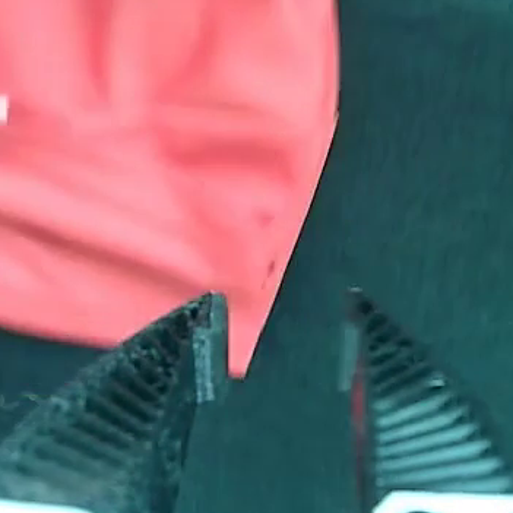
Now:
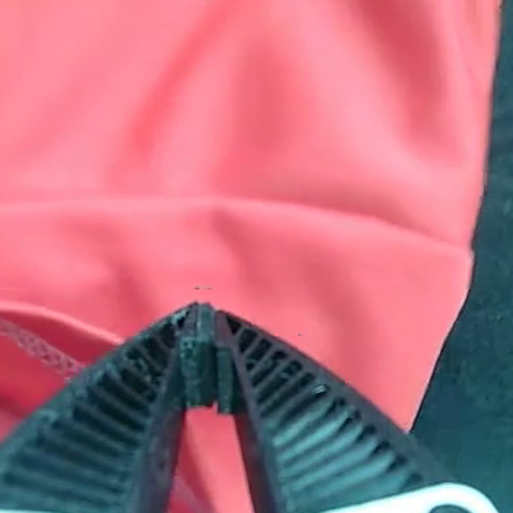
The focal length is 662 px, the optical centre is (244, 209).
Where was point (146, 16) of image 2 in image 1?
out of view
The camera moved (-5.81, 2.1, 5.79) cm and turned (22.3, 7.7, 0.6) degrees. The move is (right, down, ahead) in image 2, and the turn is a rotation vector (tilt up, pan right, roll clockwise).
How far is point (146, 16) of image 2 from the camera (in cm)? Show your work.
In image 1: out of view, so can't triangulate
Depth by eye ≈ 15.5 cm
